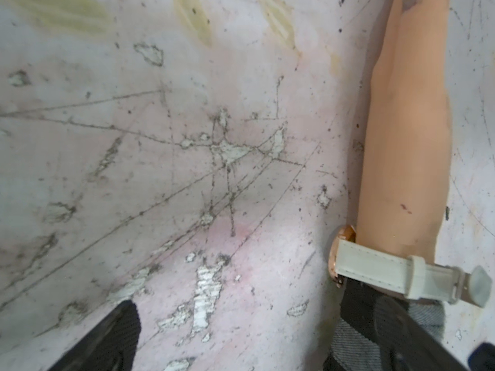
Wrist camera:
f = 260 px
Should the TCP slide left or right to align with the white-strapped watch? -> Right!
